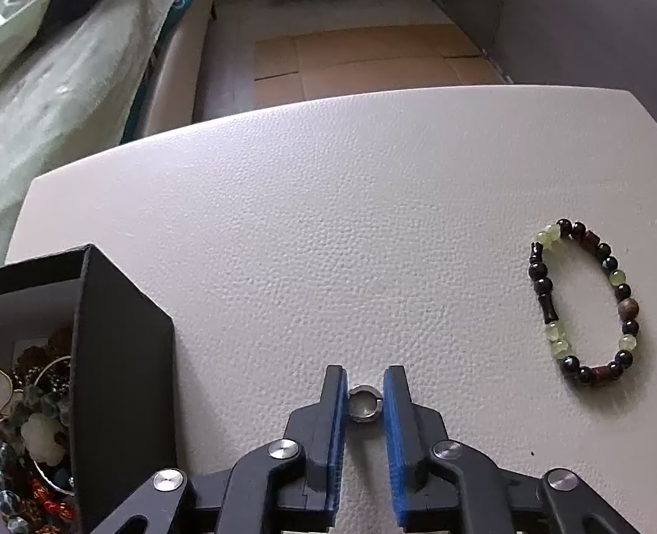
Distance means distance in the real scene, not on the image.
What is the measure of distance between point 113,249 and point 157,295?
0.039 metres

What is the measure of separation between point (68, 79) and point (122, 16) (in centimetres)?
18.3

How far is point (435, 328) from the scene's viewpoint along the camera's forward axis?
12.9 centimetres

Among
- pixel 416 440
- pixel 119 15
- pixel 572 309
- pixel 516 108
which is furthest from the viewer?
pixel 119 15

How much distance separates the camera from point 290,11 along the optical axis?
1.123 m

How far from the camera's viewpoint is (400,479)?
0.218 ft

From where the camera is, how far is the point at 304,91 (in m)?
0.869

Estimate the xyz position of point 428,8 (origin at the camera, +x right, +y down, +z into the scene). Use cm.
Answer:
(33.4, -93.3, 108.4)

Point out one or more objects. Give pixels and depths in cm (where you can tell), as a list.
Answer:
- open black box (122, 344): 9.6 cm
- white table (360, 222): 15.2 cm
- small silver ring (363, 403)

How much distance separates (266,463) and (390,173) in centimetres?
13.0

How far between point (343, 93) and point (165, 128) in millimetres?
484

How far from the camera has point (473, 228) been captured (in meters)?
0.146

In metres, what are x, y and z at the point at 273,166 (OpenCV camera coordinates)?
(-0.026, -0.047, 0.170)

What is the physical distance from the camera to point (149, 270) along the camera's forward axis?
149 millimetres

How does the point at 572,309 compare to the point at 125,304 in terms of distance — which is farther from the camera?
the point at 572,309

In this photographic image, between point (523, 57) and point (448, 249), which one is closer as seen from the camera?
point (448, 249)

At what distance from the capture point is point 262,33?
105.5 centimetres

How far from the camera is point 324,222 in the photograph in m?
0.153
